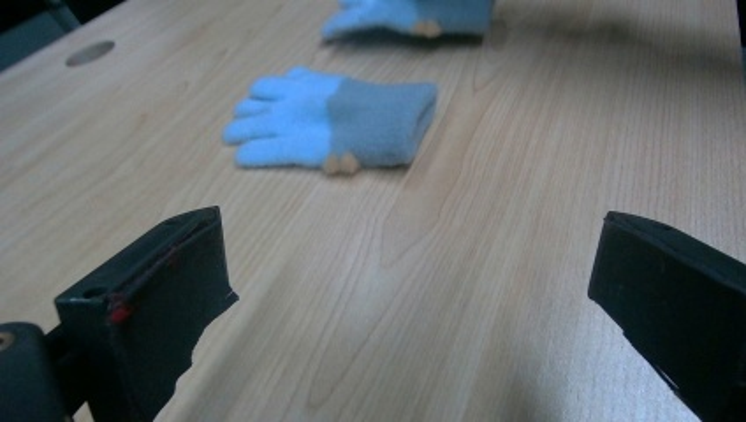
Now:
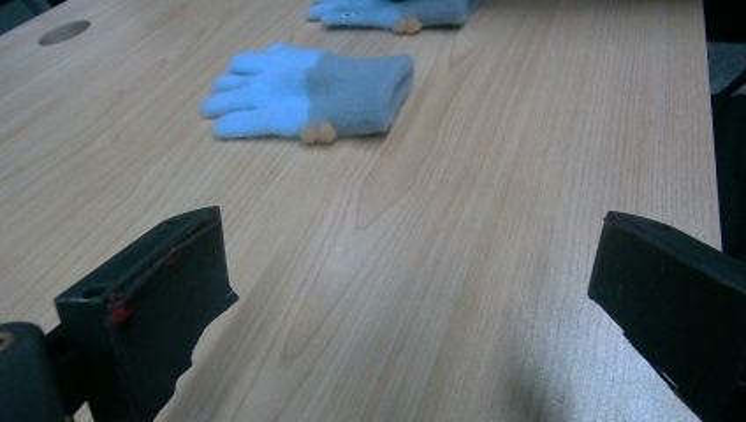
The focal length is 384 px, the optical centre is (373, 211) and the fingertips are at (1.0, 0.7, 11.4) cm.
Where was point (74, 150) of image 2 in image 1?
[100, 176]
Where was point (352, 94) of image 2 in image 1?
[375, 124]
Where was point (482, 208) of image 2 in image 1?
[510, 248]
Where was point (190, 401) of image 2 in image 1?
out of view
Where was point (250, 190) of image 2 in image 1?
[272, 223]
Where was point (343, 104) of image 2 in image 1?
[366, 135]
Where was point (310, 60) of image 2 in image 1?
[331, 86]
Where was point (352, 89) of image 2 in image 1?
[375, 119]
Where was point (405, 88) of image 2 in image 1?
[428, 117]
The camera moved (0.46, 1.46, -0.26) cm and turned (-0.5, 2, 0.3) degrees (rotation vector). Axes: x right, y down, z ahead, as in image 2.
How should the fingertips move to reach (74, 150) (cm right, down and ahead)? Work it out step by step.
Same point in image 1: (100, 176)
Lens distortion: small
Corrected for the turn = (100, 176) rotated by (0.5, -2, -0.3) degrees = (79, 173)
Disparity in y = 173 − 150 = 23 px
Pixels from centre = 173 − 211 = -38 px
Depth = (focal length × move down − pixels from centre × move ahead) ÷ disparity = (384 × 1.46 − (-38) × (-0.26)) ÷ 23 = (560.64 − 9.88) ÷ 23 = 550.76 ÷ 23 = 23.9 cm
Right of the camera ≈ -18.8 cm
Down from the camera ≈ -3.9 cm
Offset = (right, down, depth) − fingertips = (-18.8, -3.9, 23.9) − (1.0, 0.7, 11.4) = (-19.8, -4.6, 12.5) cm
Between the fingers? no
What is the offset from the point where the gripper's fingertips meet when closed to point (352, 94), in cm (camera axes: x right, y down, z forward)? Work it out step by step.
Same point in image 1: (375, 124)
Lens distortion: small
Corrected for the turn = (375, 124) rotated by (0.5, -2, -0.3) degrees = (361, 120)
Disparity in y = 120 − 94 = 26 px
Pixels from centre = 120 − 211 = -91 px
Depth = (focal length × move down − pixels from centre × move ahead) ÷ disparity = (384 × 1.46 − (-91) × (-0.26)) ÷ 26 = (560.64 − 23.66) ÷ 26 = 536.98 ÷ 26 = 20.7 cm
Right of the camera = (x − centre x) × depth ÷ focal length = (352 − 373) × 20.7 ÷ 384 = -1.1 cm
Down from the camera = (y − centre y) × depth ÷ focal length = (94 − 211) × 20.7 ÷ 384 = -6.3 cm
Offset = (right, down, depth) − fingertips = (-1.1, -6.3, 20.7) − (1.0, 0.7, 11.4) = (-2.1, -7.0, 9.3) cm
Between the fingers? no
